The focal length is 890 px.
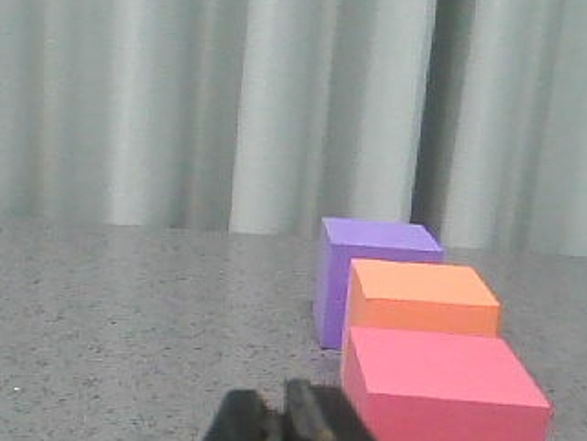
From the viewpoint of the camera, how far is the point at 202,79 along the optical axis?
72.5 centimetres

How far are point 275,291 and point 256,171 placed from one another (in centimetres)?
16.2

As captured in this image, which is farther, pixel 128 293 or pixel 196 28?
pixel 196 28

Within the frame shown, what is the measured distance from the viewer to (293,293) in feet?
1.90

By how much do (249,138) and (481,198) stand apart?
0.648 feet

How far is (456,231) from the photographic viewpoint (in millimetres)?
747

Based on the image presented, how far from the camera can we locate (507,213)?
2.511 feet

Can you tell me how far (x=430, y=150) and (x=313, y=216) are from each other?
4.39 inches

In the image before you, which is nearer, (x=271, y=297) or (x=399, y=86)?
(x=271, y=297)

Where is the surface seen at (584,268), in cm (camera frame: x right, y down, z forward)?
(22.6, 3.7, 70.3)

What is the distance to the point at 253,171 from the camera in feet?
2.35

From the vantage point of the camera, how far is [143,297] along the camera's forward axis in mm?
544

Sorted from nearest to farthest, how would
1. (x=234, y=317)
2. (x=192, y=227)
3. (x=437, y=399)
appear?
(x=437, y=399) → (x=234, y=317) → (x=192, y=227)

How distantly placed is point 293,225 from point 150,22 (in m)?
0.20

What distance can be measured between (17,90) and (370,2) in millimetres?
287

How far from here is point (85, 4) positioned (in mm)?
699

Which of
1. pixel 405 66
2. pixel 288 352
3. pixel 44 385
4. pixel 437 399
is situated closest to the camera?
pixel 437 399

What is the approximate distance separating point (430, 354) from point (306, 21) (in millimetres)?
434

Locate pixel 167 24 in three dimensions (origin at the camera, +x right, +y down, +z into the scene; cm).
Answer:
(-9.7, -15.1, 69.4)

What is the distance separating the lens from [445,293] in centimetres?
39.6

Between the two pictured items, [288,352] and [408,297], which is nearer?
[408,297]

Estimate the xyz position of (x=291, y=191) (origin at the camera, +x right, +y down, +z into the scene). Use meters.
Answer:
(-0.002, -0.024, 0.737)

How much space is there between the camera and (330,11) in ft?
2.34
